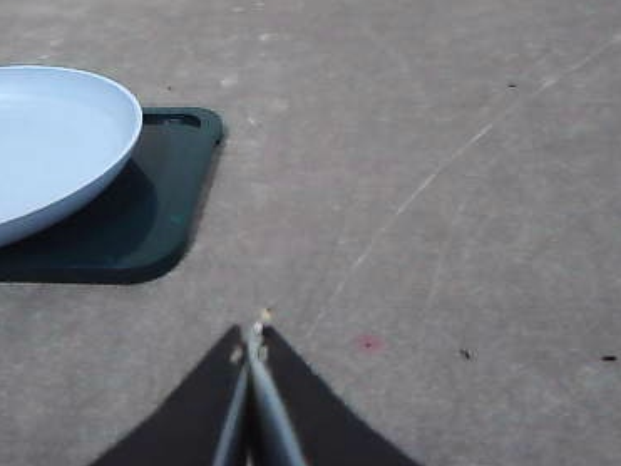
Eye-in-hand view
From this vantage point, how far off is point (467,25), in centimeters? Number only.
58.5

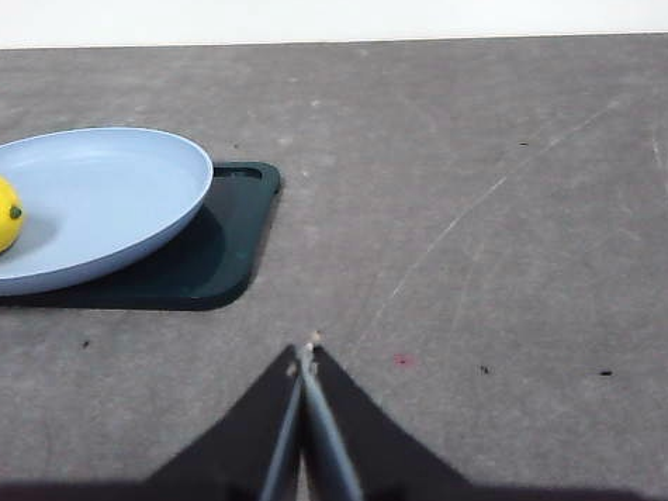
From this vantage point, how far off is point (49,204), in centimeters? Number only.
41.8

